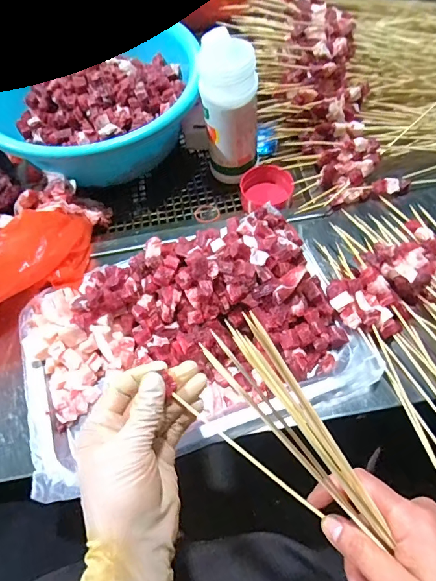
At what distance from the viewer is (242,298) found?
372 millimetres

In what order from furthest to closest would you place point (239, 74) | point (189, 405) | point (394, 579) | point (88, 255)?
point (88, 255), point (239, 74), point (189, 405), point (394, 579)

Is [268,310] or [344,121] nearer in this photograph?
[268,310]

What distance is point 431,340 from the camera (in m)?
0.387

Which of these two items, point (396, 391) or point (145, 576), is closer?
point (145, 576)

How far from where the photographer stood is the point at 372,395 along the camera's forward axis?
0.379 m

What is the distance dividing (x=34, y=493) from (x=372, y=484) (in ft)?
0.840

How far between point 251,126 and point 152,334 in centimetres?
27.0

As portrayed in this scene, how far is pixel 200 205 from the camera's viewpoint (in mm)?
525

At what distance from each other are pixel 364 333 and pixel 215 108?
0.287m

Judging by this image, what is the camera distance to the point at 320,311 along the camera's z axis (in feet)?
1.291

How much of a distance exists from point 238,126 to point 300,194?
0.119m

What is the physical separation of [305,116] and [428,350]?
309 mm

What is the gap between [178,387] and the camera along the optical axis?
0.280m

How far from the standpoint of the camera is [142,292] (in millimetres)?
402

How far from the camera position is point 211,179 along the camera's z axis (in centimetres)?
54.5

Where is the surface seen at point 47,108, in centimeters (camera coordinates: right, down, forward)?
(-23.5, -25.1, 55.4)

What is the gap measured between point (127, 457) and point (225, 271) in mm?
182

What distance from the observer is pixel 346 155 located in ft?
1.561

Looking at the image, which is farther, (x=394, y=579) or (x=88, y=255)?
(x=88, y=255)

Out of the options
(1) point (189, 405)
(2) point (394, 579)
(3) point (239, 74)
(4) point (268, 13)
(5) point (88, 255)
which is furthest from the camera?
(4) point (268, 13)

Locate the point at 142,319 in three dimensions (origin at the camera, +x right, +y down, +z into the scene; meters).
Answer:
(-0.075, 0.028, 0.397)

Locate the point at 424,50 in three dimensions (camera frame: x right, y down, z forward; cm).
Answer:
(25.9, -30.1, 50.5)
